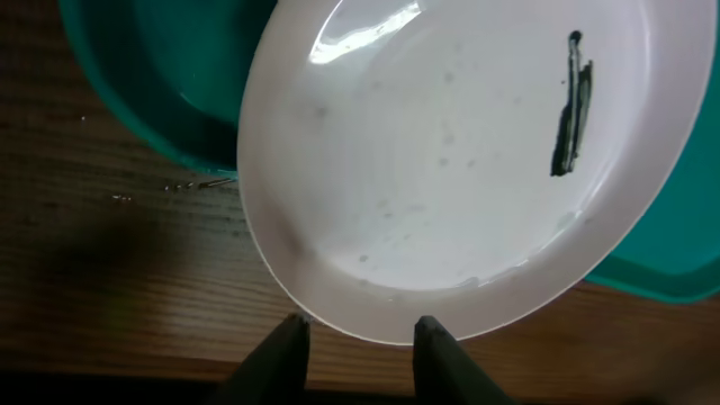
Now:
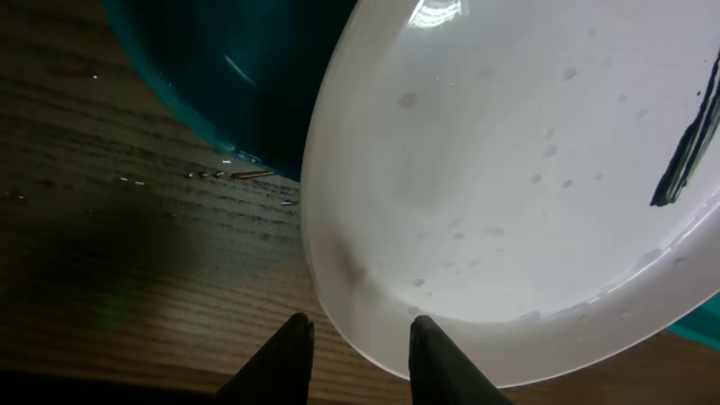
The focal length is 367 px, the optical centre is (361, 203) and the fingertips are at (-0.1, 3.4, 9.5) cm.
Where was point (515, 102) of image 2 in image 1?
[412, 104]
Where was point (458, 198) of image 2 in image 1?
[382, 184]
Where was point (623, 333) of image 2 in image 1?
[549, 286]
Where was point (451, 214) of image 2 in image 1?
[376, 196]
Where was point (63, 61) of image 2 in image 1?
[57, 109]
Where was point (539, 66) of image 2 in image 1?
[424, 74]
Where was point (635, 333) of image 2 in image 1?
[559, 286]
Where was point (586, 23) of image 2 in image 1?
[453, 37]
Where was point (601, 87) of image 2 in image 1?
[480, 84]
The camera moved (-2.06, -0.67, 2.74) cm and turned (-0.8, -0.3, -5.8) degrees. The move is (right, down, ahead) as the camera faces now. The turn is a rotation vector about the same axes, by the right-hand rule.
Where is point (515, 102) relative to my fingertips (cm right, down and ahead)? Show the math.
In image 1: (412, 104)
Lens distortion: small
Corrected for the turn = (412, 104) rotated by (0.8, 0.3, 5.8) degrees = (424, 104)
Shift in x = 424 - 515 = -91 px
Pixels from centre = 424 - 361 = 63 px
Depth = (focal length * move right - pixels from centre * move ahead) / shift = (367 * (-2.06) - 63 * 2.74) / (-91) = (-756.02 - 172.62) / (-91) = -928.64 / (-91) = 10.2 cm
Right of the camera = (x - centre x) * depth / focal length = (515 - 361) * 10.2 / 367 = 4.3 cm
Down from the camera = (y - centre y) * depth / focal length = (102 - 203) * 10.2 / 367 = -2.8 cm
From the fingertips = (right, down, depth) - fingertips = (4.3, -2.8, 10.2) - (-0.1, 3.4, 9.5) = (4.4, -6.2, 0.7) cm
If I closed now, would that point be between the fingertips? no
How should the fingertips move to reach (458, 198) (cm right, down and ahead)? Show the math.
In image 1: (382, 184)
Lens distortion: small
Corrected for the turn = (382, 184) rotated by (0.8, 0.3, 5.8) degrees = (386, 181)
Shift in x = 386 - 458 = -72 px
Pixels from centre = 386 - 361 = 25 px
Depth = (focal length * move right - pixels from centre * move ahead) / shift = (367 * (-2.06) - 25 * 2.74) / (-72) = (-756.02 - 68.5) / (-72) = -824.52 / (-72) = 11.5 cm
Right of the camera = (x - centre x) * depth / focal length = (458 - 361) * 11.5 / 367 = 3.0 cm
Down from the camera = (y - centre y) * depth / focal length = (198 - 203) * 11.5 / 367 = -0.2 cm
From the fingertips = (right, down, depth) - fingertips = (3.0, -0.2, 11.5) - (-0.1, 3.4, 9.5) = (3.1, -3.6, 2.0) cm
If I closed now, would that point be between the fingertips? no
